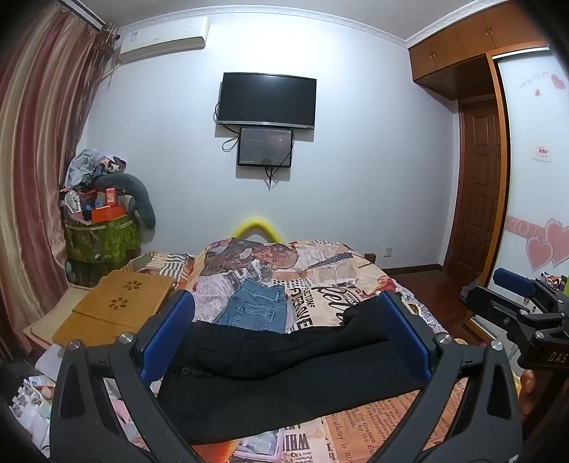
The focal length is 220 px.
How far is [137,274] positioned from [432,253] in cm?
270.0

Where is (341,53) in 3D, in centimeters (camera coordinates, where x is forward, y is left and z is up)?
(142.5, -49.7, 156.0)

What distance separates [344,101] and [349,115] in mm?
128

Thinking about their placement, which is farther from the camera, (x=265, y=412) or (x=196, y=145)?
(x=196, y=145)

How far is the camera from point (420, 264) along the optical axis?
212.4cm

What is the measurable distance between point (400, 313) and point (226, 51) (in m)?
2.013

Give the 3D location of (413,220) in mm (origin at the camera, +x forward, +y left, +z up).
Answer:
(1954, -1297, 95)

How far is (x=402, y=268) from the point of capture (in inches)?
81.92

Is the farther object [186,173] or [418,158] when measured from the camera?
[418,158]

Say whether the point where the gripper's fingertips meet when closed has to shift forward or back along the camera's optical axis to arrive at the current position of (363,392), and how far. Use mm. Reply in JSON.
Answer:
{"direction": "forward", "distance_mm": 142}

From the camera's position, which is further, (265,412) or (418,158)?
(418,158)

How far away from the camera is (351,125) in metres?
1.621

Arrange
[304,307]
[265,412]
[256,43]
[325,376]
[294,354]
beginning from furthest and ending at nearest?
[256,43] > [304,307] > [294,354] > [325,376] > [265,412]

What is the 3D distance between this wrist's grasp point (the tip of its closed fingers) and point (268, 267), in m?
0.766

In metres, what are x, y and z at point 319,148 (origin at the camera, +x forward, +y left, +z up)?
(1.639, -0.270, 0.645)

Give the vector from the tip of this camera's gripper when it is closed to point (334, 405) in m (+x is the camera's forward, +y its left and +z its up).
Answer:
(0.118, -0.075, -0.232)

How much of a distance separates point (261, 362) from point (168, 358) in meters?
0.384

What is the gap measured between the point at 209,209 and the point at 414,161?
75.67 inches

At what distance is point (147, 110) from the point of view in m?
1.341

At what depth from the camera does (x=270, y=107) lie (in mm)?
1437

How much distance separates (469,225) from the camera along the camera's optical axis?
1.691 m

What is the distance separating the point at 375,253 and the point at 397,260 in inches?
12.94

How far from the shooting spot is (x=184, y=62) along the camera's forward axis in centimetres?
127.8

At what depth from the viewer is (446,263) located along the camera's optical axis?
2035 millimetres

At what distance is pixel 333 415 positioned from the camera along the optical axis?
226 mm

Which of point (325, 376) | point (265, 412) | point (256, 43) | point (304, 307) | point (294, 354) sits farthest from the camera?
point (256, 43)

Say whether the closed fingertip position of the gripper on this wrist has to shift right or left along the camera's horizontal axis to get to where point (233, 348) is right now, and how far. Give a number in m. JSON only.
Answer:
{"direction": "left", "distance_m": 0.116}
